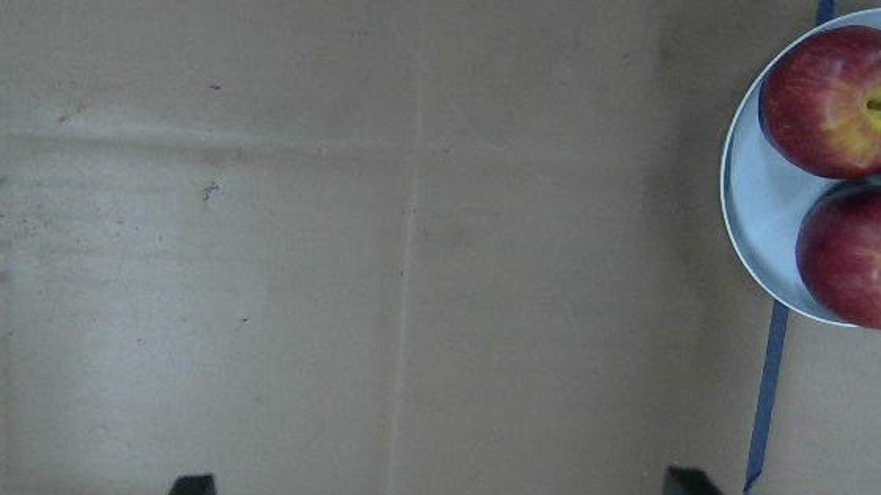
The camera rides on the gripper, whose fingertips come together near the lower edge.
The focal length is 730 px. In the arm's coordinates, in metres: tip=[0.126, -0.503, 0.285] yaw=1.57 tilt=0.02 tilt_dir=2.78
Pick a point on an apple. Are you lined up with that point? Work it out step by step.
Apple: pixel (820, 96)
Spot straight below the gripper: (402, 283)
Offset right in the image ≈ 0.206 m
Offset up in the image ≈ 0.100 m
Image right, in the arm's axes = (cos(yaw), sin(yaw)) = (cos(1.57), sin(1.57)) = (0.001, 1.000)
Image up, in the arm's axes = (-sin(yaw), cos(yaw)) = (-1.000, 0.001)
Move = offset right * image right + offset up * image up = 0.206 * (0.001, 1.000) + 0.100 * (-1.000, 0.001) = (-0.100, 0.206) m
New position = tip + move = (0.126, -0.503) + (-0.100, 0.206) = (0.026, -0.297) m
Distance to move = sqrt((-0.100)^2 + 0.206^2) = 0.229 m
Lined up (within 0.02 m)? 0.229 >= 0.02, so no
